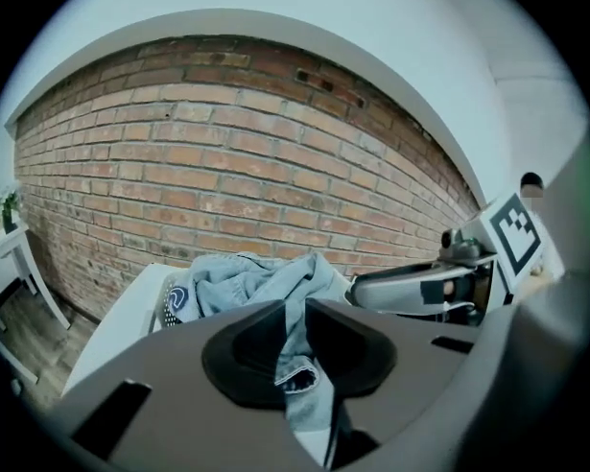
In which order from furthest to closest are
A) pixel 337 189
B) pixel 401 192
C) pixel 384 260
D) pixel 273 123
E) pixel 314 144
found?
pixel 384 260 → pixel 401 192 → pixel 337 189 → pixel 314 144 → pixel 273 123

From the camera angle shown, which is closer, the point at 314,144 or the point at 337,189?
the point at 314,144

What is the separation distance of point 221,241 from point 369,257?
0.56m

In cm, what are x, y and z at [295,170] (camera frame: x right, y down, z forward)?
(0.0, -18.0, 37.4)

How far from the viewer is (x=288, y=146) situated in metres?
0.34

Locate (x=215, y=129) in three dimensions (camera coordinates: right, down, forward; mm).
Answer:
(-201, -270, 286)

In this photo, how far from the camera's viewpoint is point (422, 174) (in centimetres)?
47.3

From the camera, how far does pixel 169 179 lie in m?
0.30

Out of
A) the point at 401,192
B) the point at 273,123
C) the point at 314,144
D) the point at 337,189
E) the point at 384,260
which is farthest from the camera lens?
the point at 384,260

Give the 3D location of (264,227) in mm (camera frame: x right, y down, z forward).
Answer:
(-90, -24, 419)

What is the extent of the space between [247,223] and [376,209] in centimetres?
44.8

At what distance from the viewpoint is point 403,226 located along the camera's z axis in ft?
1.81

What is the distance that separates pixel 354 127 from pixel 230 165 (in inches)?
14.78

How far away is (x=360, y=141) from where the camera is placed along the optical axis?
1.231 feet

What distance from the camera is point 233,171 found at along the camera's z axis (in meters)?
0.34

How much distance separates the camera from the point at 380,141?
15.19 inches

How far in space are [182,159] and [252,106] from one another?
0.23 m

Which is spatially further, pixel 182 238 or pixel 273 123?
pixel 182 238

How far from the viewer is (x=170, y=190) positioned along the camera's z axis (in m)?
0.31

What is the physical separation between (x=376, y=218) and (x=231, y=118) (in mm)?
560

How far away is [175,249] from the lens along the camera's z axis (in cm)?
37.7

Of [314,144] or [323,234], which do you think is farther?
[323,234]

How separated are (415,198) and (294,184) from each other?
54.2 cm
